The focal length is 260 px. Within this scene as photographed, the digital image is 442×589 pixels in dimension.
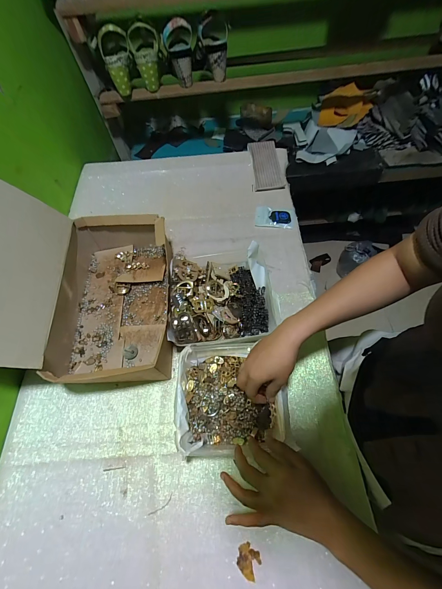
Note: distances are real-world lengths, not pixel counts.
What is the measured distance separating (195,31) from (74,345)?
860mm

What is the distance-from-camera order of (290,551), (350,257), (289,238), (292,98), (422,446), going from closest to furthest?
(422,446) < (290,551) < (289,238) < (292,98) < (350,257)

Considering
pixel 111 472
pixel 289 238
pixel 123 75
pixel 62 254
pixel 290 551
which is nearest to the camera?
pixel 290 551

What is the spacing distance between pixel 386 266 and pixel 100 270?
56.7 centimetres

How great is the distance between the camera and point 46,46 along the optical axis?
0.669m

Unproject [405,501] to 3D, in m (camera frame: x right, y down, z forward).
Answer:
(0.176, 0.198, 0.248)

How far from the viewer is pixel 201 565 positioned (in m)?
0.371

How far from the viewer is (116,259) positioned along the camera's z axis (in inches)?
23.99

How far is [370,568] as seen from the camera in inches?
10.28

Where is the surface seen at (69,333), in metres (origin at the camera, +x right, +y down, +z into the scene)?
(-0.298, 0.077, 0.511)

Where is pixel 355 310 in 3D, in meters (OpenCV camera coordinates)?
(0.189, 0.023, 0.364)

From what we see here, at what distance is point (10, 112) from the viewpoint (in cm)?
53.7

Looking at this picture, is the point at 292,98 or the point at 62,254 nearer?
the point at 62,254

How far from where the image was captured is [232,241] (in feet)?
2.075

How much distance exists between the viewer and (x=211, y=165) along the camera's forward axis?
2.435ft

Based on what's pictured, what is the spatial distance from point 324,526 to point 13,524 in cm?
46.1

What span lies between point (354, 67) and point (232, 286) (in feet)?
2.420

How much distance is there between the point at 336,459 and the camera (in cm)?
41.9

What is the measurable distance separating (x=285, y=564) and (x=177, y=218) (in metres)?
0.689

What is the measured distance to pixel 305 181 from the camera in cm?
88.7

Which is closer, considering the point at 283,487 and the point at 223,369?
the point at 283,487

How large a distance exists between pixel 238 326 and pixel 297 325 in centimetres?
15.6

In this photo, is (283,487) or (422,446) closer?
(422,446)
